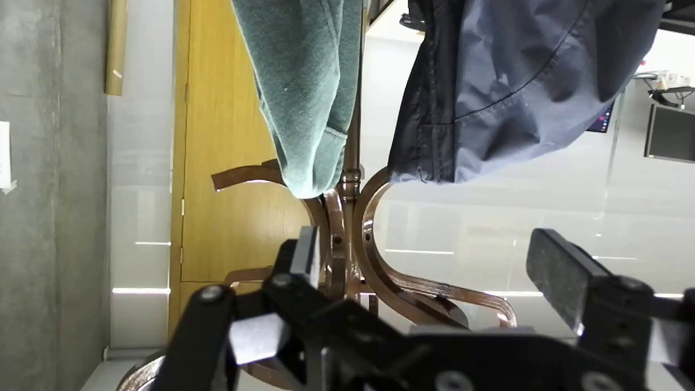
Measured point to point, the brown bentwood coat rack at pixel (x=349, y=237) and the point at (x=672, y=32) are eight feet apart.
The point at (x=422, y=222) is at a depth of nine feet.
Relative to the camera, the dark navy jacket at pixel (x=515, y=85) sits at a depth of one foot.
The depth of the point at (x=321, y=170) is one foot.
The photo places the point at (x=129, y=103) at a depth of seven feet.
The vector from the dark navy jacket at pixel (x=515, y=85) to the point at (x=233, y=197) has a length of seven feet.
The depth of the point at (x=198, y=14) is seven feet.
